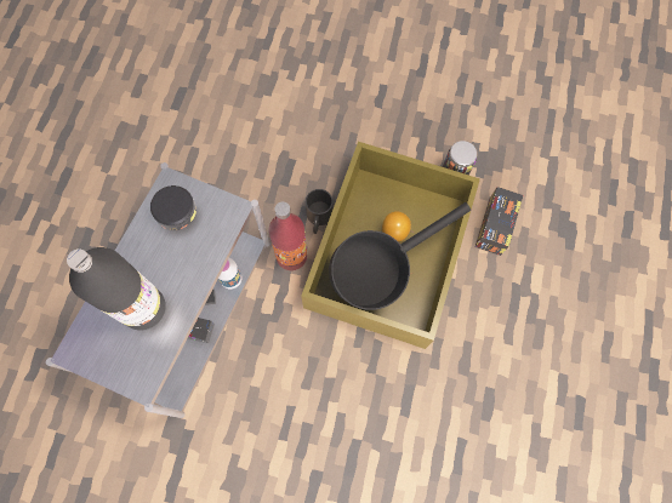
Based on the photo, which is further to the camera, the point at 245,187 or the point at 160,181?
the point at 245,187

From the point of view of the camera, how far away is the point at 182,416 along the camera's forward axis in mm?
1309

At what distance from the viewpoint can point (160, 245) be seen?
1.18m

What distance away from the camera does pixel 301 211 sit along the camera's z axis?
148.2 centimetres

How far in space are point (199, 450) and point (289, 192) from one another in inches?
25.31

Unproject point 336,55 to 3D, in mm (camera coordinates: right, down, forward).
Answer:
(2, -540, 1627)

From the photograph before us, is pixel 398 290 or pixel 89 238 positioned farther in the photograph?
pixel 89 238

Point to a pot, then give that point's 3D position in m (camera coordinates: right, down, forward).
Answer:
(379,264), at (0.099, 0.030, 1.361)

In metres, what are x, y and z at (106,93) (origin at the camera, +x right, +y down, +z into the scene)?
(-0.612, -0.420, 1.580)

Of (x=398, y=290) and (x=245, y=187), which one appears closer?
(x=398, y=290)

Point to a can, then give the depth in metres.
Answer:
(172, 207), 1.167 metres

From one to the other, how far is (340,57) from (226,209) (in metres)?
0.66

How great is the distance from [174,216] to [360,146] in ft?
1.59

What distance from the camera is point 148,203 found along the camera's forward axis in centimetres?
120.7

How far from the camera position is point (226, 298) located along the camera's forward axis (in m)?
1.39

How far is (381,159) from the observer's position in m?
1.43

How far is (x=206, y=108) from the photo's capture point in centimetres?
157.0

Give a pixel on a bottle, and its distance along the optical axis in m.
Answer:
[115,287], 0.906 m

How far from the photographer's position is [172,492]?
50.28 inches

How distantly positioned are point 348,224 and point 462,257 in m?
0.29
